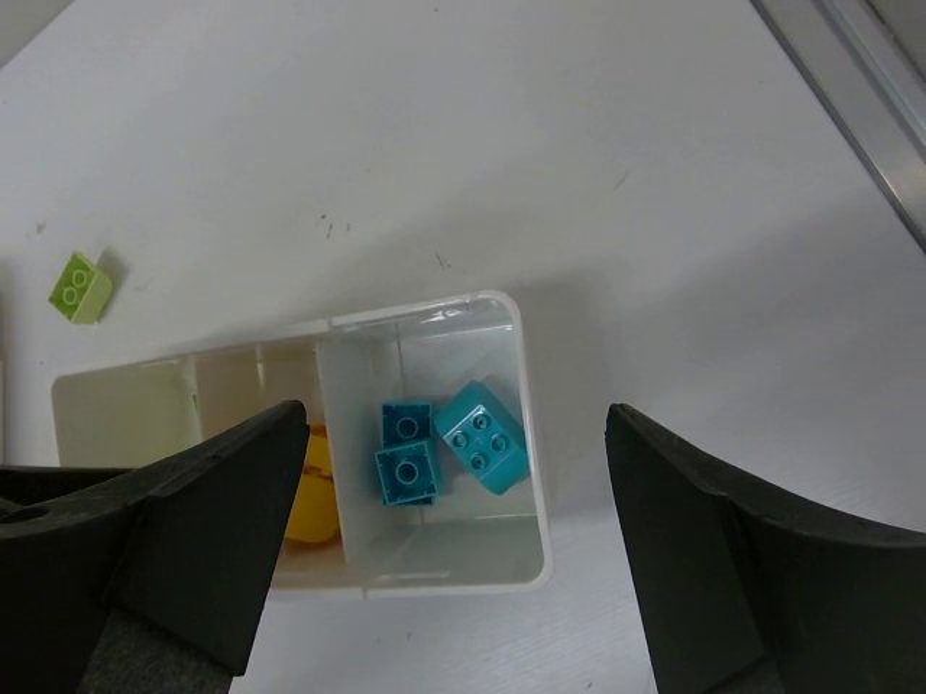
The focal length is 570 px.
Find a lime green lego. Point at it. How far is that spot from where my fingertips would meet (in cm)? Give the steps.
Where the fingertips would meet: at (453, 416), depth ≈ 14.9 cm
Lime green lego: at (81, 292), depth ≈ 43.5 cm
Ahead = object depth − fingertip depth = 43.5 − 14.9 = 28.6 cm
Right of the fingertips ≈ -29.9 cm
Down from the fingertips ≈ -5.8 cm
Total distance = √(ahead² + right² + down²) = √(28.6² + (-29.9)² + (-5.8)²) = 41.8 cm
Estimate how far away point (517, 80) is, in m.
0.360
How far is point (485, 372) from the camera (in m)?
0.363
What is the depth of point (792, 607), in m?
0.061
